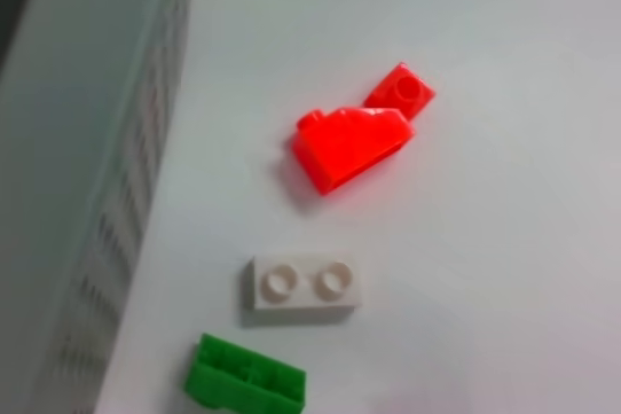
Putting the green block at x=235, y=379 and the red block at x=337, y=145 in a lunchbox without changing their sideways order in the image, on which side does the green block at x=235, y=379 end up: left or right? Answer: left
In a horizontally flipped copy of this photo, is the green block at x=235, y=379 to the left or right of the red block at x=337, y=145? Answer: right
